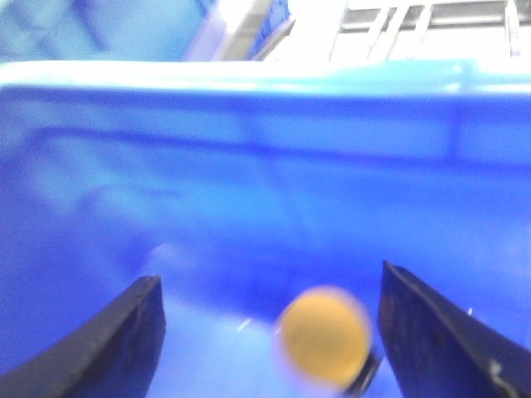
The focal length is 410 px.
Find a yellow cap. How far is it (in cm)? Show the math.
Pixel: (323, 327)
Edge pixels: (287, 307), (366, 360)
Size in the image = sqrt((366 - 287)^2 + (360 - 307)^2) = 95 px
Actual size ≈ 3.9 cm
Distance = focal length * actual size / size in the image = 410 * 3.9 / 95 = 16.8 cm
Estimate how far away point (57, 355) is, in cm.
7.6
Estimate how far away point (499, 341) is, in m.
0.077
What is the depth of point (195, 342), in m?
0.262
